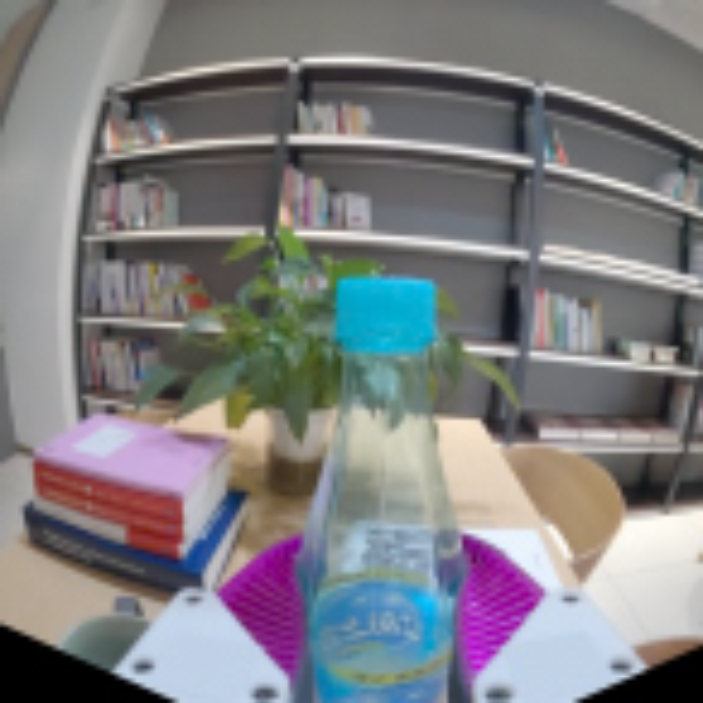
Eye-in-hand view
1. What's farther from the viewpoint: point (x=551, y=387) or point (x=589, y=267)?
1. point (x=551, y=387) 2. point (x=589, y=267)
1
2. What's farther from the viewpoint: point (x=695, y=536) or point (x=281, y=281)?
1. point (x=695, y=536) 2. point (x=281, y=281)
1
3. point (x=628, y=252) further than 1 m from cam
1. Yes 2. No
1
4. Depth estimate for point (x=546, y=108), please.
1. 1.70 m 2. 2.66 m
1
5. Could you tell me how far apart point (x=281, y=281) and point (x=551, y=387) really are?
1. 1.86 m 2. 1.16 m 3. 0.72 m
1
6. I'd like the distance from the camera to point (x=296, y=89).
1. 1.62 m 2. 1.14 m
1
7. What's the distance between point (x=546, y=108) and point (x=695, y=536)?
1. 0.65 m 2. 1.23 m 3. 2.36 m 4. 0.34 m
3
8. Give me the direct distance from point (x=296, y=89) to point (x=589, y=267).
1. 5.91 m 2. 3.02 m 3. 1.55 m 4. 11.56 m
3
